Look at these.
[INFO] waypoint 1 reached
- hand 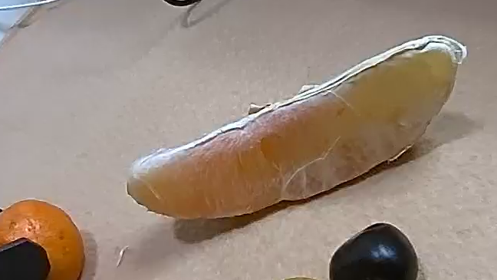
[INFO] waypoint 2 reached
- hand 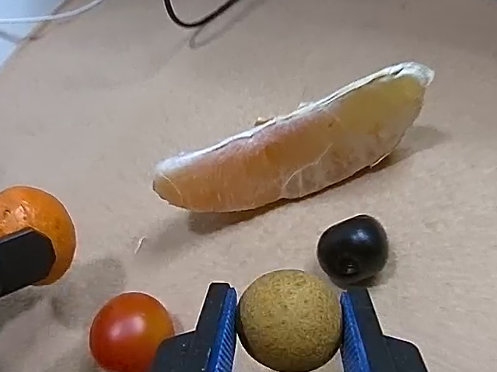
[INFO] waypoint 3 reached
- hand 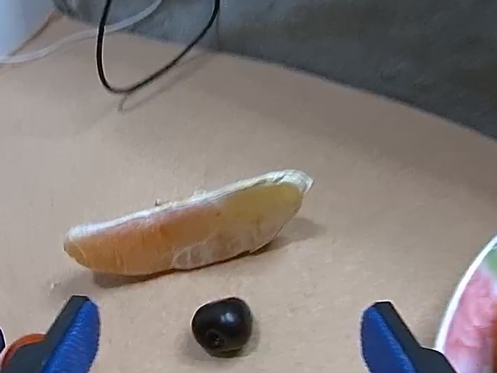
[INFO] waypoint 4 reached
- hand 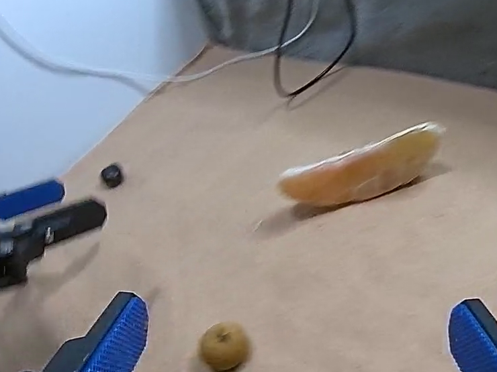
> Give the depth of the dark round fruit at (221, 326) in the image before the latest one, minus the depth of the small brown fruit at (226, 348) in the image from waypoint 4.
-4.2 centimeters.
